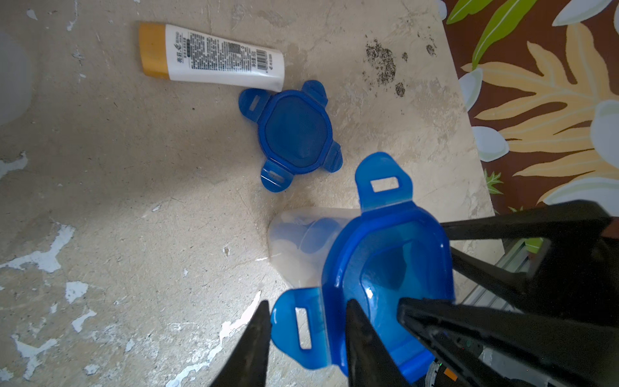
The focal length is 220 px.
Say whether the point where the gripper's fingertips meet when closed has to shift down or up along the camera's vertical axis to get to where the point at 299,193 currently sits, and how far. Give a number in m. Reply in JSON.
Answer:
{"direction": "up", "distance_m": 0.048}

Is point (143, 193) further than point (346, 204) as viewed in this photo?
No

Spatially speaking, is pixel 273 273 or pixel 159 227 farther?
pixel 273 273

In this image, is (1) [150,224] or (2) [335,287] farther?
(1) [150,224]

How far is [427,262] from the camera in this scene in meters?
0.12

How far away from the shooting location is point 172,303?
0.19 metres

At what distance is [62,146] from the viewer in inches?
6.59

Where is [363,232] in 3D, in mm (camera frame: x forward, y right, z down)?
(99, 26, 18)

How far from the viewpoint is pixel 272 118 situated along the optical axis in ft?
0.74

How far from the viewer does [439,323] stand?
0.09 meters

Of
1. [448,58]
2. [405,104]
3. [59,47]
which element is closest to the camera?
[59,47]

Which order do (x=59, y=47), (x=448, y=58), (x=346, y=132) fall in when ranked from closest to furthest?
(x=59, y=47) → (x=346, y=132) → (x=448, y=58)

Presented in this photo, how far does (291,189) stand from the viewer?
241mm

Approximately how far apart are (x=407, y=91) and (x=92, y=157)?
14.41 inches

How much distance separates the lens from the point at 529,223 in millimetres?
110

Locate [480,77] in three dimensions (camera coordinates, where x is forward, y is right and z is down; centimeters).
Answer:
(39.3, 31.2, -19.3)

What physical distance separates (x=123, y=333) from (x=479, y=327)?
24.6cm

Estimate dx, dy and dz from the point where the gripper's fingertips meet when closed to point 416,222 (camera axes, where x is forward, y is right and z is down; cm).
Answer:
(1.5, 5.4, -3.6)

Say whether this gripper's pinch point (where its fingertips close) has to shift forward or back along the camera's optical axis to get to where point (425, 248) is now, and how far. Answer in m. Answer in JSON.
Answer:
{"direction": "forward", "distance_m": 0.019}

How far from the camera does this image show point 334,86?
0.874 feet

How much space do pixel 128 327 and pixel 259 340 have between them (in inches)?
7.19

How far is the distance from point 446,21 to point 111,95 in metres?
0.53

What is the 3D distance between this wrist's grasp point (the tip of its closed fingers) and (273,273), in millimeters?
144

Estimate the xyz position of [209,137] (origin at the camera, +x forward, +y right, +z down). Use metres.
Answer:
(0.209, -0.095, -0.049)

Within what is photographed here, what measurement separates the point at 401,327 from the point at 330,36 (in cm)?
28.8

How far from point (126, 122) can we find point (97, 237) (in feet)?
0.30

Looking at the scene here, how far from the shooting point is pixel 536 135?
358mm
